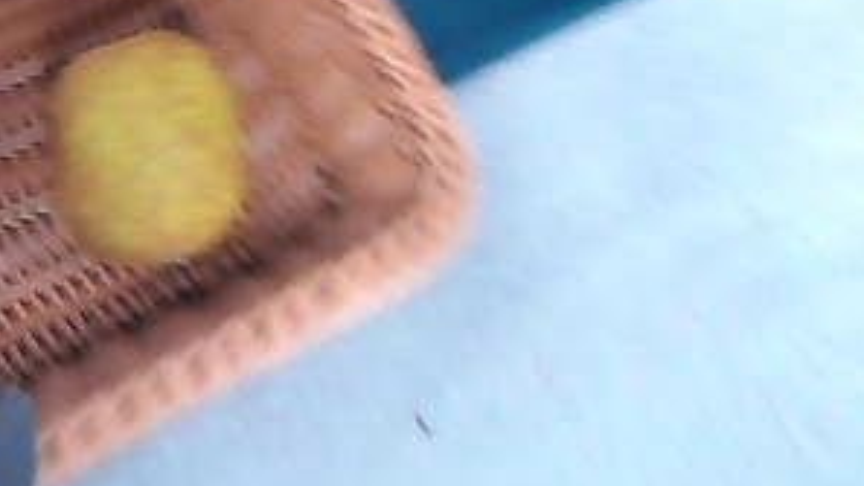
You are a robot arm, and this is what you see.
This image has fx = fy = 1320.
If someone accidentally deleted half the image and the golden fruit survived, which half went, left or right?
right
Moving sideways, through which edge could the golden fruit leave the frame after the shorter trip: right or left?
left
